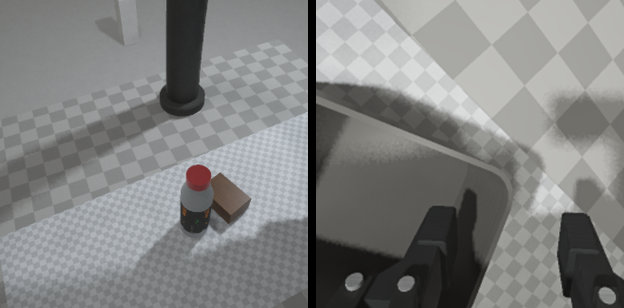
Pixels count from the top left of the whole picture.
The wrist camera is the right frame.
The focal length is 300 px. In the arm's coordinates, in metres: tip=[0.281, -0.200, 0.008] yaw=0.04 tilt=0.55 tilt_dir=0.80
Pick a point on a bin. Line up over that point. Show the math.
Bin: pixel (324, 205)
Where the gripper would land: (472, 196)
Error right in the image: about -0.072 m
Error up in the image: about 0.002 m
Image right, in the arm's axes = (cos(yaw), sin(yaw)) = (cos(0.04), sin(0.04)) = (0.999, 0.040)
Image up, in the arm's axes = (-sin(yaw), cos(yaw)) = (-0.040, 0.999)
Move = error right * image right + error up * image up = -0.072 * (0.999, 0.040) + 0.002 * (-0.040, 0.999) = (-0.072, -0.001) m
Target = tip + move = (0.281, -0.200) + (-0.072, -0.001) = (0.209, -0.201) m
Distance to move = sqrt((-0.072)^2 + (-0.001)^2) = 0.072 m
Lined up before the move (within 0.02 m)? 0.072 >= 0.02, so no
